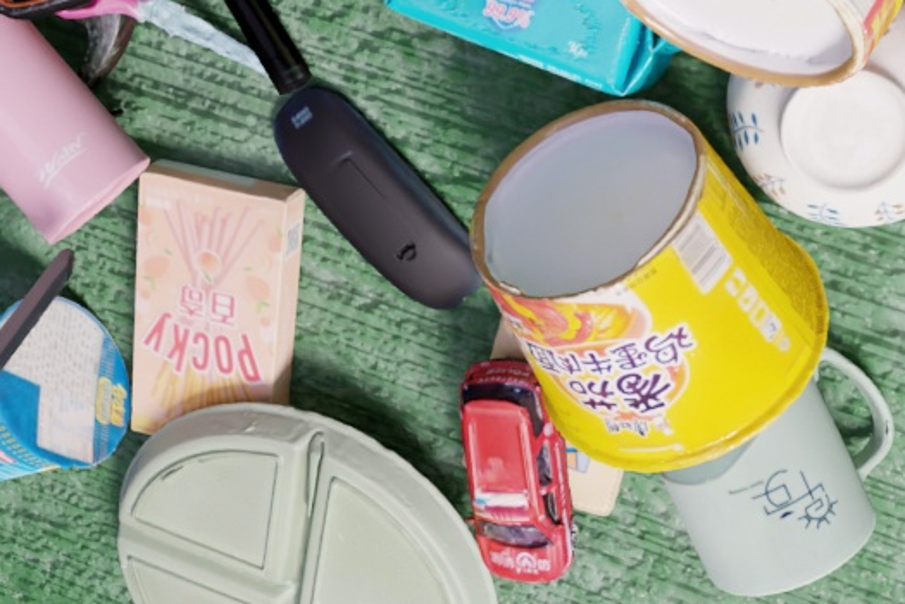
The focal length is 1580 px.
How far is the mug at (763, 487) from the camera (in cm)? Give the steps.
Edge pixels: (699, 558), (890, 412)
True size: about 11.3 cm
Size in the image = sqrt((890 - 699)^2 + (558 - 412)^2) = 240 px
Distance = focal length * true size / size in the image = 1580 * 11.3 / 240 = 74.4 cm
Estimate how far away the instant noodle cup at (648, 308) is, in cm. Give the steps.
Edge pixels: (562, 116), (730, 451)
True size: about 16.3 cm
Size in the image = sqrt((730 - 562)^2 + (451 - 116)^2) = 375 px
Distance = focal length * true size / size in the image = 1580 * 16.3 / 375 = 68.7 cm
